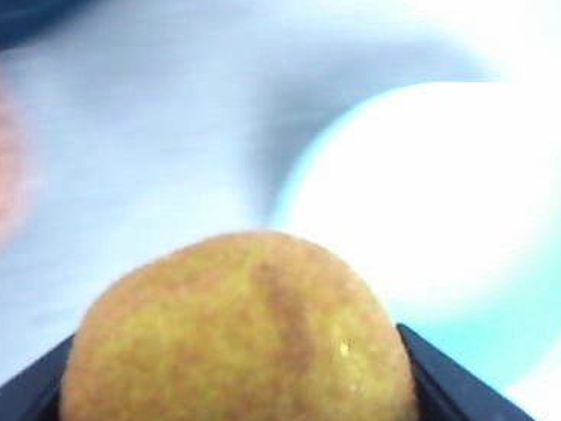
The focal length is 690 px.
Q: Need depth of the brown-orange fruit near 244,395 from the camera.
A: I'd estimate 8.3 centimetres.
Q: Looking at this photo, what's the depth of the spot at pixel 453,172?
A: Its depth is about 30.5 centimetres.
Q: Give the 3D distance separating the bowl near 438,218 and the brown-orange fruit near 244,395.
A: 23.5 centimetres or so.
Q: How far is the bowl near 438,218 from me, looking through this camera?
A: I'd say 30.5 centimetres.
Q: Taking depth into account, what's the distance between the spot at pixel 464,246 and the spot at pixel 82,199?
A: My estimate is 16.6 centimetres.
